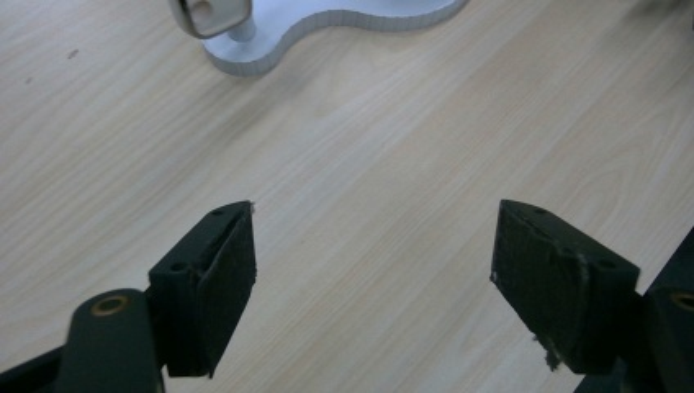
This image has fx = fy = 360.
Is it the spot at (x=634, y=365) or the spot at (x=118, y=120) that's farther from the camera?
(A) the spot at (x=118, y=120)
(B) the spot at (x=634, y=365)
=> A
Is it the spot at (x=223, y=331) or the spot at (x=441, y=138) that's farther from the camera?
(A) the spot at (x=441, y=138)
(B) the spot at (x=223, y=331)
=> A
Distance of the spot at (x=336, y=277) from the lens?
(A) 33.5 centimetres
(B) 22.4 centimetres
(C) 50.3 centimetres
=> B
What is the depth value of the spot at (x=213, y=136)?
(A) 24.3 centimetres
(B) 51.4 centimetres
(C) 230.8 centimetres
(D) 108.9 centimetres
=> A
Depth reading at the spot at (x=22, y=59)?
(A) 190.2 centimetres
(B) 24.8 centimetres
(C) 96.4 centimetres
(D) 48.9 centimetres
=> B
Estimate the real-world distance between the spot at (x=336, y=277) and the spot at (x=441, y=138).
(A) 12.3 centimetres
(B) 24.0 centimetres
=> A
